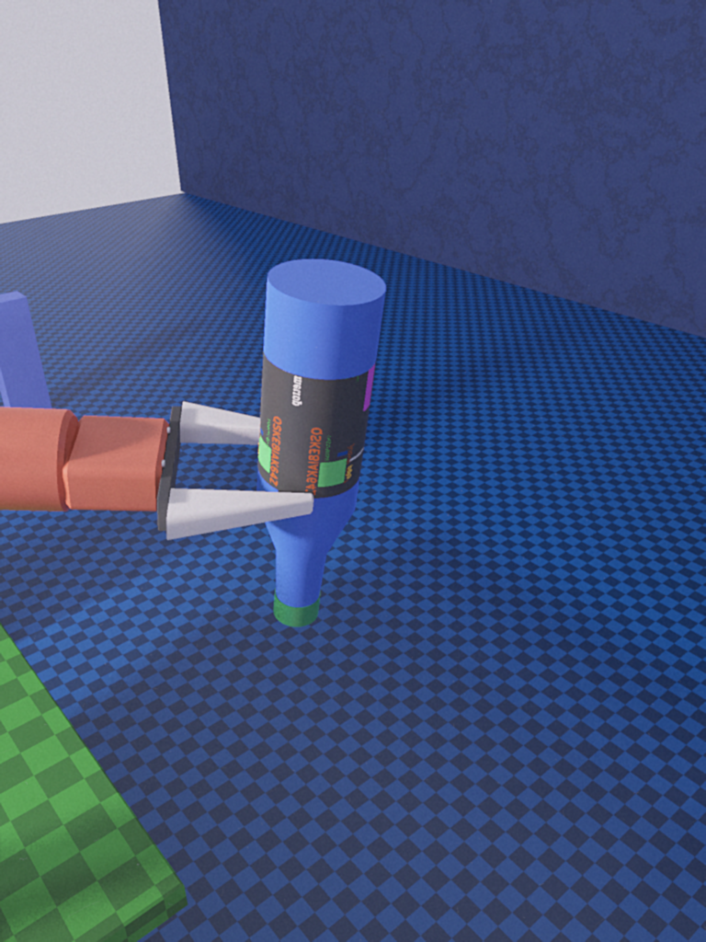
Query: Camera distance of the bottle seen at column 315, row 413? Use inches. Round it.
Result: 16 in.
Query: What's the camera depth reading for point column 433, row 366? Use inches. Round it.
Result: 119 in.
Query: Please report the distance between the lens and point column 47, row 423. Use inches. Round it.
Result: 17 in.
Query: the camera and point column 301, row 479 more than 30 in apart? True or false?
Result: False.
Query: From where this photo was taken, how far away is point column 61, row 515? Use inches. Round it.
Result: 86 in.
